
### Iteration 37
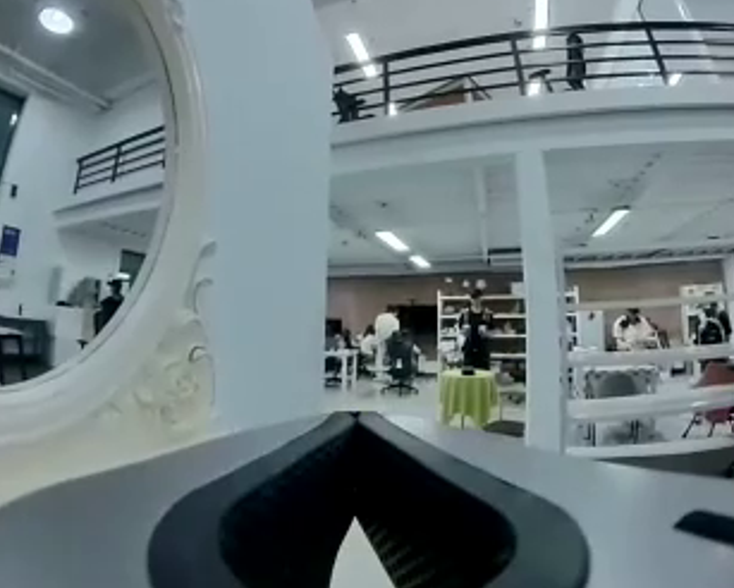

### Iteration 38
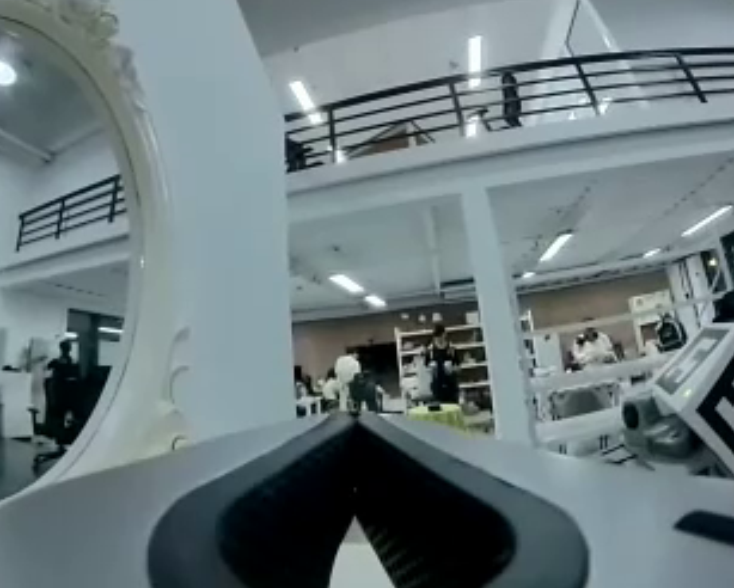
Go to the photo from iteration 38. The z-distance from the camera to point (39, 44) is 290 millimeters.
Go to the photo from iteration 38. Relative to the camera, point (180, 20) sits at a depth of 573 millimeters.
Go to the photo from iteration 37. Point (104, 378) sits 383 millimeters from the camera.
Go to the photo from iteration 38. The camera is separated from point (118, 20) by 364 millimeters.
